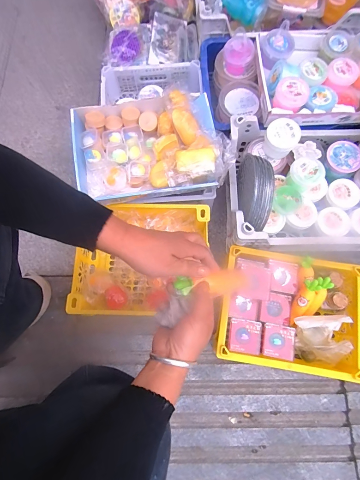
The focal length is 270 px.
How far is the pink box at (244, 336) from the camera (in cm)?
58.3
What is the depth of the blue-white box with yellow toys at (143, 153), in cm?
59.9
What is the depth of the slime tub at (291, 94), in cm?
59.2
